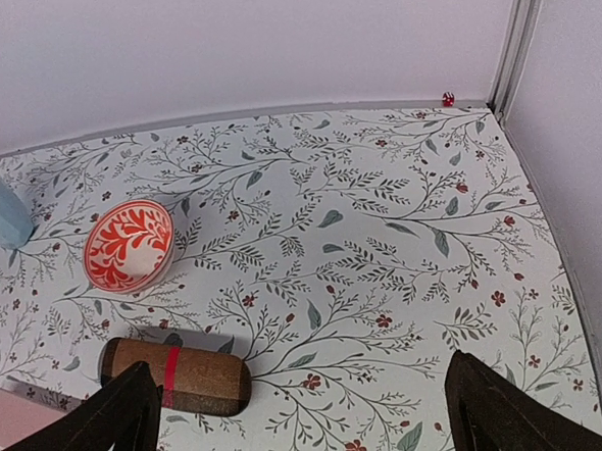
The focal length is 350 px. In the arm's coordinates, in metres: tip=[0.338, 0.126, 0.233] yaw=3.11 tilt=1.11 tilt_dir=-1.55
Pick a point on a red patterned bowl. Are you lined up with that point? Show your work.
Red patterned bowl: pixel (128, 249)
Going straight down, the gripper lands at: (330, 419)
Offset right in the image ≈ -0.229 m
Offset up in the image ≈ 0.180 m
Image right, in the arm's axes = (cos(yaw), sin(yaw)) = (cos(3.11), sin(3.11)) = (-1.000, 0.032)
Image up, in the arm's axes = (-sin(yaw), cos(yaw)) = (-0.032, -1.000)
Move = offset right · image right + offset up · image up = -0.229 · (-1.000, 0.032) + 0.180 · (-0.032, -1.000) = (0.223, -0.187) m
Target = tip + move = (0.338, 0.126) + (0.223, -0.187) = (0.561, -0.061) m
Distance to move = √(0.223² + (-0.187)²) = 0.291 m
Lined up (within 0.02 m)? 0.291 ≥ 0.02, so no
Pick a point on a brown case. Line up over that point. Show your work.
Brown case: pixel (211, 380)
Going straight down, the gripper lands at: (330, 419)
Offset right in the image ≈ -0.099 m
Offset up in the image ≈ 0.032 m
Image right, in the arm's axes = (cos(yaw), sin(yaw)) = (cos(3.11), sin(3.11)) = (-1.000, 0.032)
Image up, in the arm's axes = (-sin(yaw), cos(yaw)) = (-0.032, -1.000)
Move = offset right · image right + offset up · image up = -0.099 · (-1.000, 0.032) + 0.032 · (-0.032, -1.000) = (0.098, -0.035) m
Target = tip + move = (0.338, 0.126) + (0.098, -0.035) = (0.436, 0.091) m
Distance to move = √(0.098² + (-0.035)²) = 0.104 m
Lined up to begin with (within 0.02 m)? 0.104 ≥ 0.02, so no
